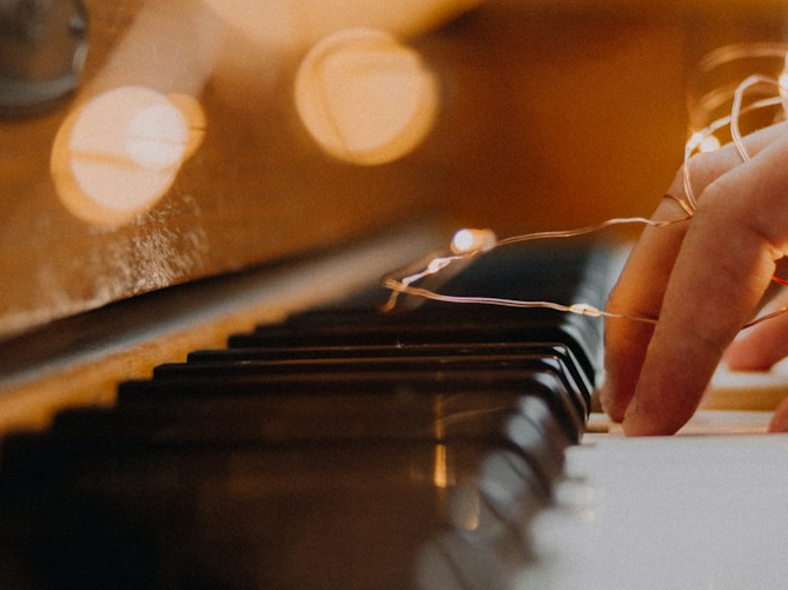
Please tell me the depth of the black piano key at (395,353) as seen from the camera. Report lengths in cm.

30.4

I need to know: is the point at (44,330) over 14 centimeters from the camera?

yes

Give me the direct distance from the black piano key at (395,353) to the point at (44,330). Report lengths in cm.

7.4

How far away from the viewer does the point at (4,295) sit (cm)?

24.6

